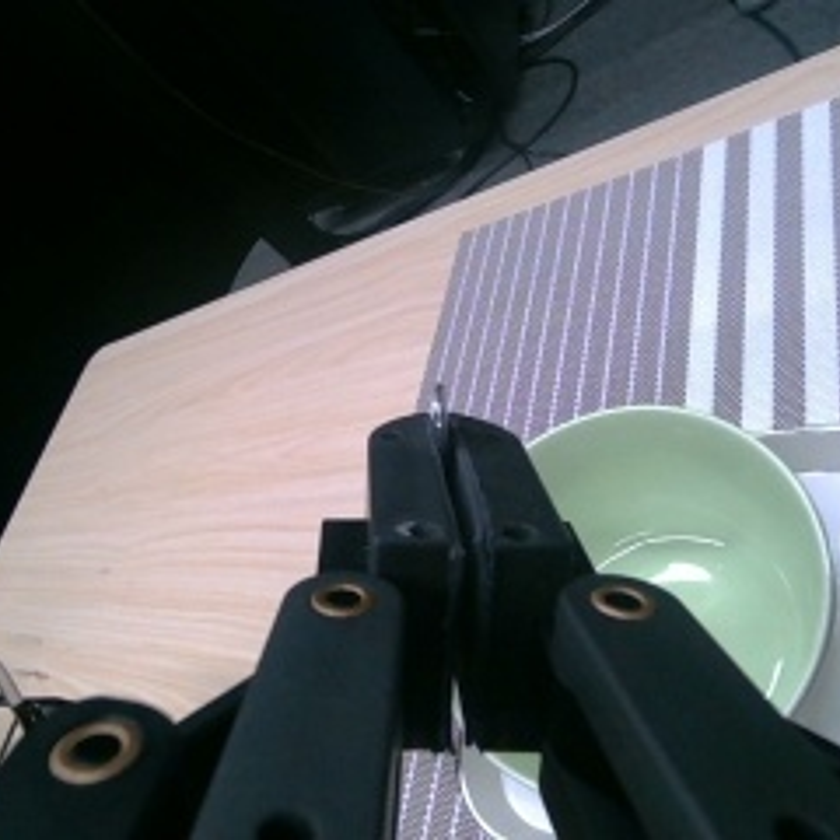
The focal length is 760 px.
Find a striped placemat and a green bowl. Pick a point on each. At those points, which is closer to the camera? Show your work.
Striped placemat: pixel (838, 271), depth ≈ 30.3 cm
Green bowl: pixel (687, 509), depth ≈ 25.8 cm
Compare the depths: 25.8 < 30.3
Answer: green bowl
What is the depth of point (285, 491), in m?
0.468
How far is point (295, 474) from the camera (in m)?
0.471
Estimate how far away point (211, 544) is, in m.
0.493
